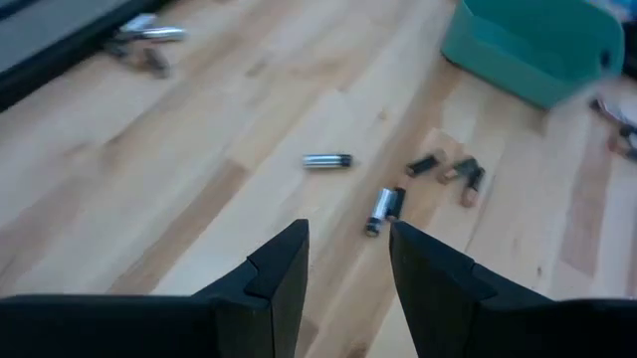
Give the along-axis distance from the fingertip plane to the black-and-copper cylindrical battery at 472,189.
Something like 8.9 in.

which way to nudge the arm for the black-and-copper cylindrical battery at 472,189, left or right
Right, as far as I can tell.

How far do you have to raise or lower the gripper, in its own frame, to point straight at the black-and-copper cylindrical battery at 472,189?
Go 2.7 in down.

